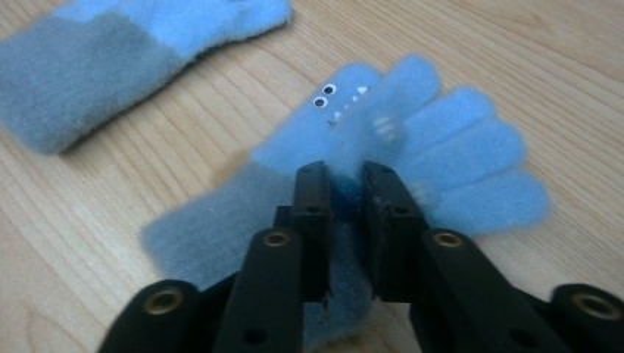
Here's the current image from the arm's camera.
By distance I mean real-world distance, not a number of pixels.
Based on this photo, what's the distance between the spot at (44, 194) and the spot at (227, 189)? Somewhere around 73 millimeters.
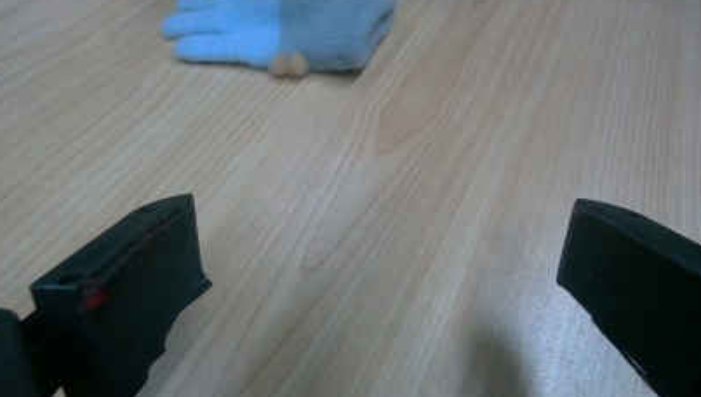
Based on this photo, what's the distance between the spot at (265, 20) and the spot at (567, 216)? Somewhere around 171 millimeters.
